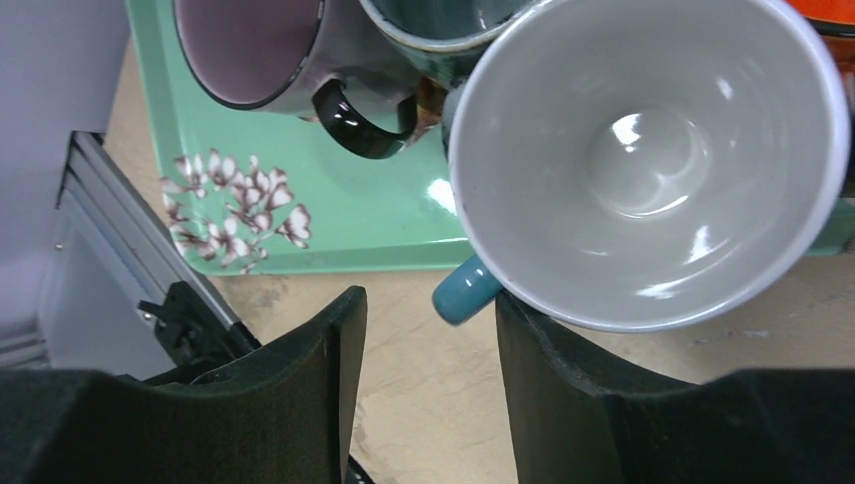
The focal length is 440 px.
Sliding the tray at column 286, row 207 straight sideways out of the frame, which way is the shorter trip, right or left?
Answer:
Left
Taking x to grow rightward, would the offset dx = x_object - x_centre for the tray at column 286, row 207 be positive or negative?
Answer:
Negative
